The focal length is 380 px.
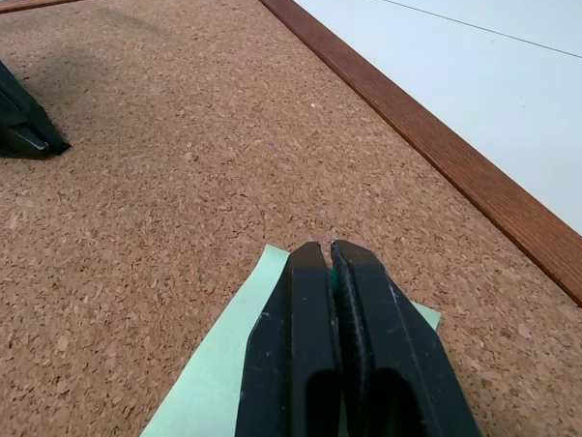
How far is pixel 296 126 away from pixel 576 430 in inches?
4.91

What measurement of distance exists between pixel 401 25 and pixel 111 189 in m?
0.197

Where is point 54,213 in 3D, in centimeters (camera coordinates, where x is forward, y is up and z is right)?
(12.5, 0.2, -7.8)

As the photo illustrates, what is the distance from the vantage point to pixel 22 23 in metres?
0.230

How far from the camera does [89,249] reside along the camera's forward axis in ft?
0.377

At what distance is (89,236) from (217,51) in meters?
0.125

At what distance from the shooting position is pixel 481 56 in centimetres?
20.5

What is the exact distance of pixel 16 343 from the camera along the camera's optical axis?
0.314 ft

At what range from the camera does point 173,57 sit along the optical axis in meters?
0.196

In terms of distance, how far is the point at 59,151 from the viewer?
5.74 inches

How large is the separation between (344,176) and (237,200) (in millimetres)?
38

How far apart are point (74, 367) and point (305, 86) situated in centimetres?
14.0

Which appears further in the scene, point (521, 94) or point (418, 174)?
point (521, 94)

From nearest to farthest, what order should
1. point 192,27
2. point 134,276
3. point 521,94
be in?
point 134,276 < point 521,94 < point 192,27

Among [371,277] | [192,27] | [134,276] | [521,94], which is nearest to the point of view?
[371,277]

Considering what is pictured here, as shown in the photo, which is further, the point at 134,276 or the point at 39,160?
the point at 39,160

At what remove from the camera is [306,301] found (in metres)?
0.071

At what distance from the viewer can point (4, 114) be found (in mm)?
134

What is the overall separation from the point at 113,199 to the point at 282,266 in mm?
64

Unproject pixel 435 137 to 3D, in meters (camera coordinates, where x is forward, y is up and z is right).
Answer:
(0.144, 0.030, 0.055)

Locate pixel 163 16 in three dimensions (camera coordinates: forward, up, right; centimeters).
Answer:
(23.0, 12.3, -7.7)

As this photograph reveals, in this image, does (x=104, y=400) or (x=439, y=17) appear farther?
(x=439, y=17)

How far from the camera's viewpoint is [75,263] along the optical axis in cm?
11.2
